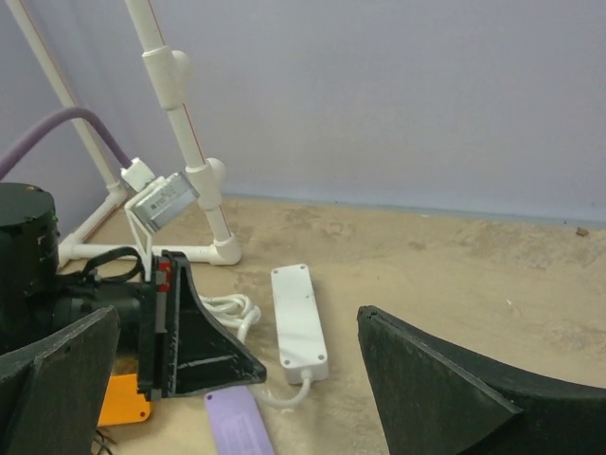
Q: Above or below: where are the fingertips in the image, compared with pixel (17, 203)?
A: below
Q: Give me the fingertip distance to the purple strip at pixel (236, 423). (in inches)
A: 11.7
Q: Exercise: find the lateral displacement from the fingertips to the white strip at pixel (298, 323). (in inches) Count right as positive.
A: 2.6
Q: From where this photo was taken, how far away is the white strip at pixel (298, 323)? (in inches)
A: 18.5
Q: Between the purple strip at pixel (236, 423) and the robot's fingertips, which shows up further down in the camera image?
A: the purple strip at pixel (236, 423)
